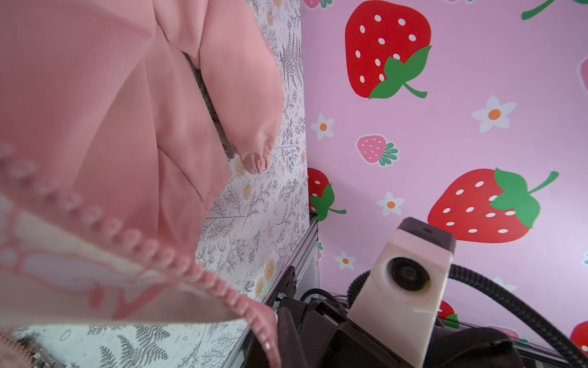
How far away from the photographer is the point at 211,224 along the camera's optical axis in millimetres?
265

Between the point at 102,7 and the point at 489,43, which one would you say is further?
the point at 489,43

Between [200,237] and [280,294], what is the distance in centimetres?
25.0

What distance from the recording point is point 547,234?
504 millimetres

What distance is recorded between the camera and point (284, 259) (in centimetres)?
47.9

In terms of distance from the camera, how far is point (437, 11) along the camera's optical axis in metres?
0.464

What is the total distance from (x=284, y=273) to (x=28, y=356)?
0.397 meters

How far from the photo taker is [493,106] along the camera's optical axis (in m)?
0.475

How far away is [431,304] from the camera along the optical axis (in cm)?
11.2

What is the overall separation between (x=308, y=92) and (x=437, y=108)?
11.26 inches

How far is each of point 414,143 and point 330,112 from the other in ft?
0.671

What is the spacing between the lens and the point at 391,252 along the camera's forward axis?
11.9 cm

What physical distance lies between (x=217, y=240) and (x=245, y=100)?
160mm

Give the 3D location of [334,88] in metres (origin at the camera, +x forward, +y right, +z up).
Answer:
(0.570, 0.094, 0.215)

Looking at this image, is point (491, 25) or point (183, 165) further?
point (491, 25)

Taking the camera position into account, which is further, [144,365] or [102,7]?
[144,365]

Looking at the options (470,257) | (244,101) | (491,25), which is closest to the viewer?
(244,101)

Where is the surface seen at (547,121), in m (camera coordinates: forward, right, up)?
(0.454, 0.453, 0.105)

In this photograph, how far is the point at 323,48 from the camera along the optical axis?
1.810 feet

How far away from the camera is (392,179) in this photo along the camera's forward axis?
583 mm

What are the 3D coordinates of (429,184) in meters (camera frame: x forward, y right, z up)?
(0.556, 0.309, -0.003)

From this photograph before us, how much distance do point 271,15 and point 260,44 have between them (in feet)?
0.671

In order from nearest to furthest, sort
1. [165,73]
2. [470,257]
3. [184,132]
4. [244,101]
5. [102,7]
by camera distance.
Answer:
[102,7] < [165,73] < [184,132] < [244,101] < [470,257]
